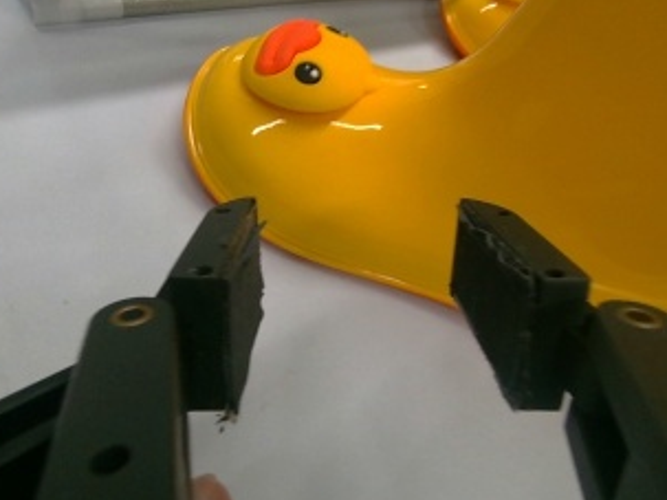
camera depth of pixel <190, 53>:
213 mm
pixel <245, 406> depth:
146 mm
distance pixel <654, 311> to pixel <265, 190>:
128 mm
